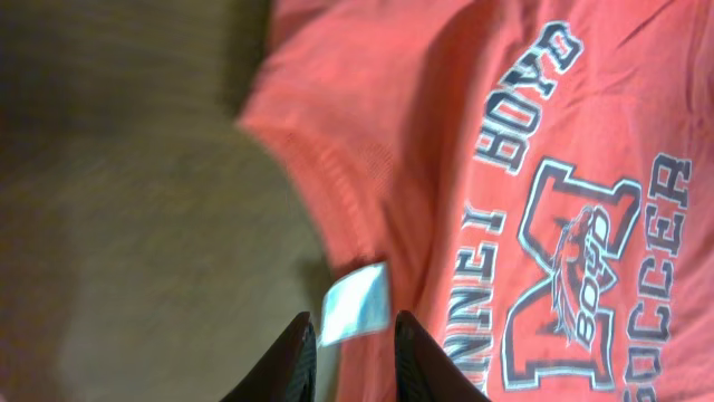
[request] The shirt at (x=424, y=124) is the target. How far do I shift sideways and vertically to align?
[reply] Before approaching the shirt, the arm must first move 33 millimeters to the right and 28 millimeters up.
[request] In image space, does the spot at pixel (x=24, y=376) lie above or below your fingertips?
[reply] In the shot, the spot at pixel (x=24, y=376) is below the fingertips.
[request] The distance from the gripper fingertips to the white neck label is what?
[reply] The distance separating the white neck label from the fingertips is 74 millimeters.
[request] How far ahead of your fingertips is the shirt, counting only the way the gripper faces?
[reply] The remaining forward travel before the fingers are even with the shirt is 107 millimeters.
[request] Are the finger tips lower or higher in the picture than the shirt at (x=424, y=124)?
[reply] The finger tips are lower in the picture.
